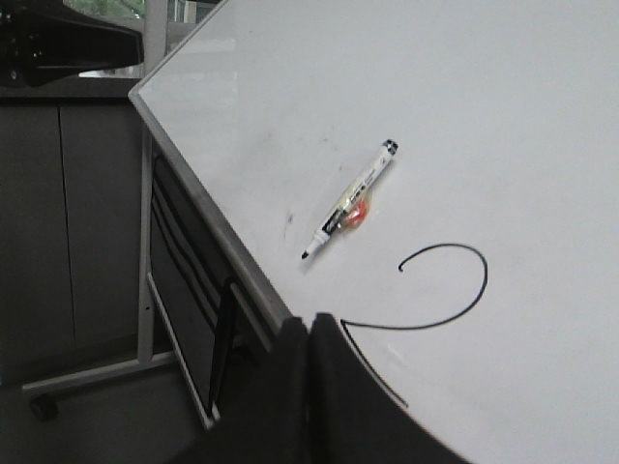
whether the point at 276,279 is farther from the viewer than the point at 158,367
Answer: No
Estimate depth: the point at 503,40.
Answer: ~44.8 cm
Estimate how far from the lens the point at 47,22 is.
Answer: ~29.2 cm
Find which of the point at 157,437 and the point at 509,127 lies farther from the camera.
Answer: The point at 157,437
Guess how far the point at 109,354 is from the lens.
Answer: ~131.0 cm
